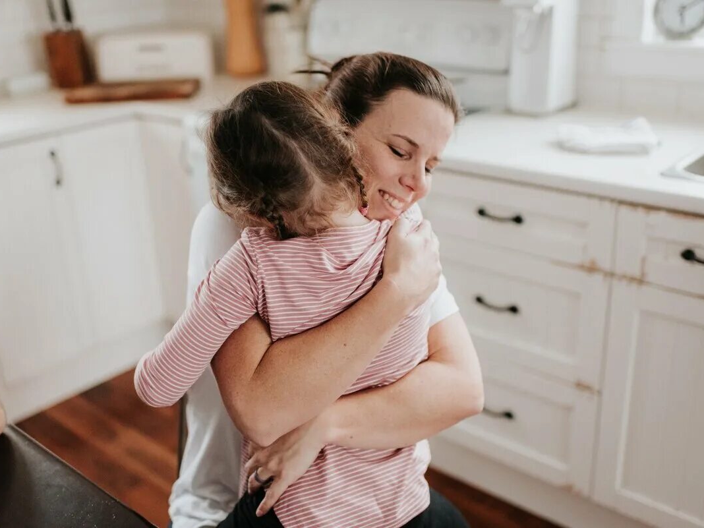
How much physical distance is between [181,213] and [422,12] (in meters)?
1.06

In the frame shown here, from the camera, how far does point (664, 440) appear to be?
5.68ft

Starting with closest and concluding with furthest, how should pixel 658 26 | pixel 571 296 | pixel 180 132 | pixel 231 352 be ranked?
pixel 231 352 < pixel 571 296 < pixel 658 26 < pixel 180 132

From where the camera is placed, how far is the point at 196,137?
7.81 ft

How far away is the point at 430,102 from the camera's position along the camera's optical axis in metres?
1.06

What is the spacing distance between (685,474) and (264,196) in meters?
1.31

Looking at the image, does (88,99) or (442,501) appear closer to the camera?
(442,501)

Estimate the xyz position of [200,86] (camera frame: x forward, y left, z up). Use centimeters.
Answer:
(287, 57, 66)

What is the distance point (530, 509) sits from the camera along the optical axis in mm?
2149

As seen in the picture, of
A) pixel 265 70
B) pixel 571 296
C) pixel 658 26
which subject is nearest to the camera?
pixel 571 296

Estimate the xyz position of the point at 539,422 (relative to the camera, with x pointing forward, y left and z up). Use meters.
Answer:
(1.97, -0.48, -0.40)

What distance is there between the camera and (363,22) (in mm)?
2557

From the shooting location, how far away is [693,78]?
2098 millimetres

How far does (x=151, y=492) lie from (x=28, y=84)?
1625 millimetres

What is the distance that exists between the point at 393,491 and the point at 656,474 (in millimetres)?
999

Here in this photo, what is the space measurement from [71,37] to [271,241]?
2360 millimetres

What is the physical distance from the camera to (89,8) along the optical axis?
3052 millimetres

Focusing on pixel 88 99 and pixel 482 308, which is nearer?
pixel 482 308

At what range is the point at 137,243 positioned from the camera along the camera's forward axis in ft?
9.20

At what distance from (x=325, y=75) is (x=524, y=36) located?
110 cm

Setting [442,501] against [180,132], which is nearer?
[442,501]

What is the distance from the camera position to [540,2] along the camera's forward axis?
203cm

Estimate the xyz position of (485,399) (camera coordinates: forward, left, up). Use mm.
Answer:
(2085, -362, -369)
